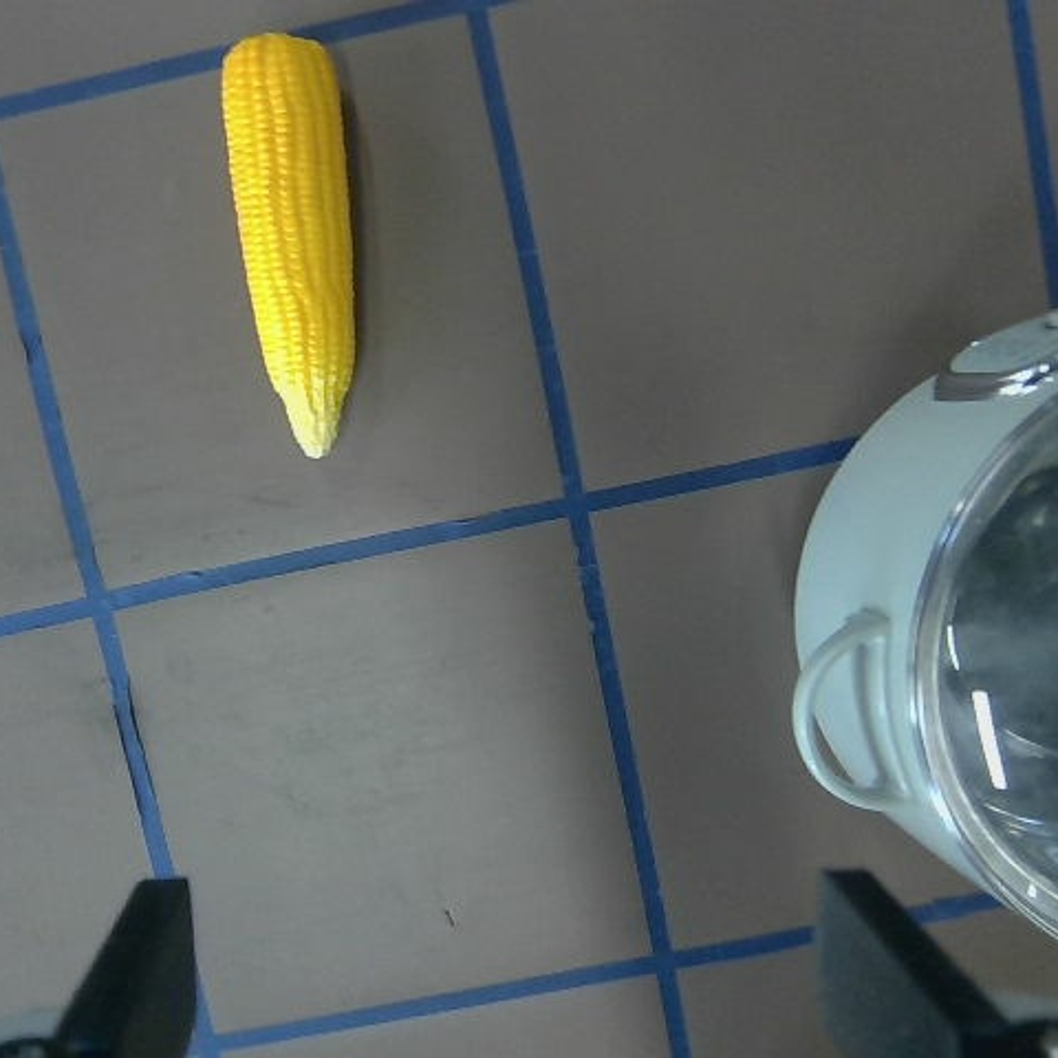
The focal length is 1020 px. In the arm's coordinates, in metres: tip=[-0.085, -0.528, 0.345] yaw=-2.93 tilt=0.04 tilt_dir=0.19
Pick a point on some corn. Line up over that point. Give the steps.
Corn: pixel (281, 78)
Where the gripper would land: (466, 576)
Error right in the image ≈ -0.077 m
Error up in the image ≈ 0.221 m
Image right, in the arm's axes = (cos(yaw), sin(yaw)) = (cos(-2.93), sin(-2.93)) = (-0.978, -0.210)
Image up, in the arm's axes = (-sin(yaw), cos(yaw)) = (0.210, -0.978)
Move = error right · image right + error up · image up = -0.077 · (-0.978, -0.210) + 0.221 · (0.210, -0.978) = (0.122, -0.200) m
New position = tip + move = (-0.085, -0.528) + (0.122, -0.200) = (0.037, -0.728) m
Length of the move = √(0.122² + (-0.200)²) = 0.234 m
Lined up before the move (within 0.02 m)? 0.234 ≥ 0.02, so no
